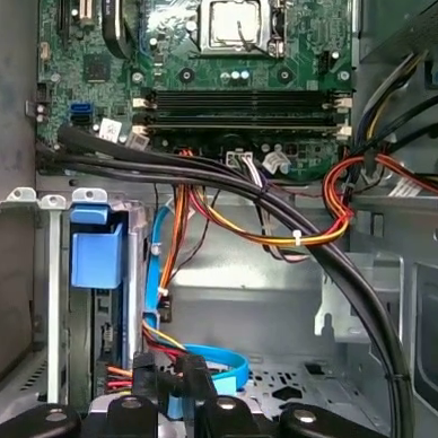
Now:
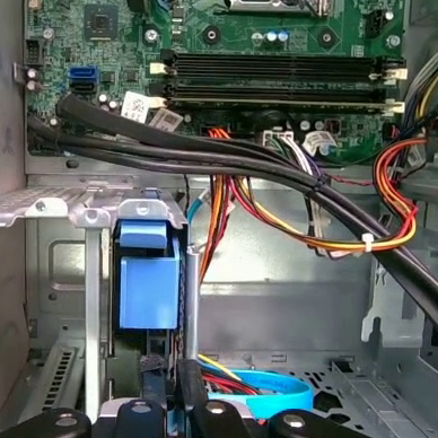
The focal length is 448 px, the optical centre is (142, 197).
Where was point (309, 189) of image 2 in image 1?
[255, 196]
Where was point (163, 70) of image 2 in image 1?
[143, 104]
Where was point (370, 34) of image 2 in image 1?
[322, 70]
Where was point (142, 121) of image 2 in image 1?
[115, 141]
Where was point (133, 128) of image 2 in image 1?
[109, 147]
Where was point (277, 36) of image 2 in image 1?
[240, 75]
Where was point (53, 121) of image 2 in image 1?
[56, 146]
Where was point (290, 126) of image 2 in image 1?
[251, 149]
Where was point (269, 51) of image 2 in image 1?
[235, 87]
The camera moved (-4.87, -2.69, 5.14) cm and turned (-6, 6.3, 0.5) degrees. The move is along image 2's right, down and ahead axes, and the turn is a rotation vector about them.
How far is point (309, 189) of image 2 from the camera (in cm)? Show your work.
Same point in image 1: (255, 196)
Lens distortion: small
Corrected for the turn = (255, 196) rotated by (6, -6.3, -0.5) degrees = (204, 149)
Parallax in x = 204 − 309 = -105 px
Pixels from centre = 204 − 142 = 62 px
Depth = (focal length × move right − pixels from centre × move ahead) ÷ parallax = (448 × (-4.87) − 62 × 5.14) ÷ (-105) = (-2181.76 − 318.68) ÷ (-105) = -2500.44 ÷ (-105) = 23.8 cm
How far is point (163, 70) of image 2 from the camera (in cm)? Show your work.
Same point in image 1: (143, 104)
Lens distortion: small
Corrected for the turn = (143, 104) rotated by (6, -6.3, -0.5) degrees = (92, 53)
Parallax in x = 92 − 163 = -71 px
Pixels from centre = 92 − 142 = -50 px
Depth = (focal length × move right − pixels from centre × move ahead) ÷ parallax = (448 × (-4.87) − (-50) × 5.14) ÷ (-71) = (-2181.76 − (-257)) ÷ (-71) = -1924.76 ÷ (-71) = 27.1 cm
